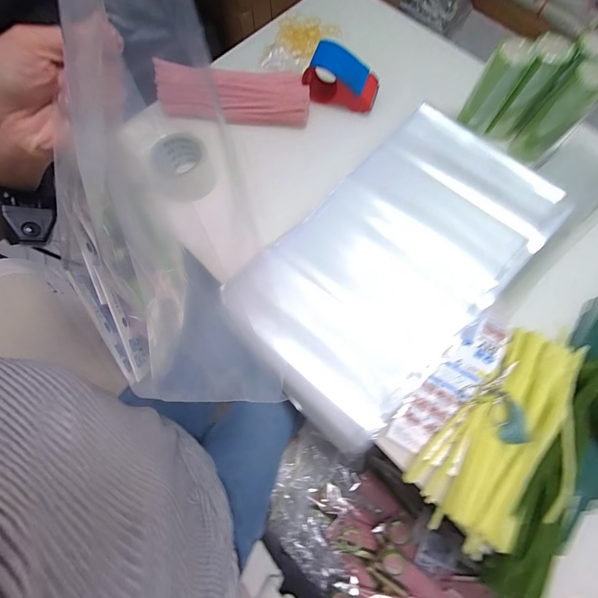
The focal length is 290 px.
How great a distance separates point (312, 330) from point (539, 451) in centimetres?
35.7

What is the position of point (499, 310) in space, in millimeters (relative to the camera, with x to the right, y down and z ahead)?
(339, 20, 487)

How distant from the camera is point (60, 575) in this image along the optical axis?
171 mm

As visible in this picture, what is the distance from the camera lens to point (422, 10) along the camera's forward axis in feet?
4.370

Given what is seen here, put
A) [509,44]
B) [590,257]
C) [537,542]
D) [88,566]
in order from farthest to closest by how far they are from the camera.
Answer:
[590,257], [509,44], [537,542], [88,566]

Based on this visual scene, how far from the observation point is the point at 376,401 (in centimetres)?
43.3

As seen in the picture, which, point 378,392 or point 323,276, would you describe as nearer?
point 378,392

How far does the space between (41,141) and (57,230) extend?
0.069 metres

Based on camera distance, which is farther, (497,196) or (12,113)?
(497,196)

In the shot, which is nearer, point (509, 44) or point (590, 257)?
point (509, 44)

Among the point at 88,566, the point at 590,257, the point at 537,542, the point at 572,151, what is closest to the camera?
the point at 88,566

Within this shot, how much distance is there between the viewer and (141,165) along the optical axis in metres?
0.527

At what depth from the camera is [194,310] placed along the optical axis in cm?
47.3

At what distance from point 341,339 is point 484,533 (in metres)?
0.311

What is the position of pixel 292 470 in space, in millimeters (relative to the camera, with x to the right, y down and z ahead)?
(-20, 545, 911)

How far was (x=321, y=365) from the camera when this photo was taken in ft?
1.501

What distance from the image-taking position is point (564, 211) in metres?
0.511

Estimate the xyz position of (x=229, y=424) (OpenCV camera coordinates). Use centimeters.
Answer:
(-12.7, 22.9, 52.4)

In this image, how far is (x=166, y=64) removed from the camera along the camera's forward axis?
59.0cm

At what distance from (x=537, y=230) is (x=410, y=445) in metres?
0.431

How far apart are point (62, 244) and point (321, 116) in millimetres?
561

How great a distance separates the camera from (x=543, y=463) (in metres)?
0.392

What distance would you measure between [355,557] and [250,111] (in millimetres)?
1148
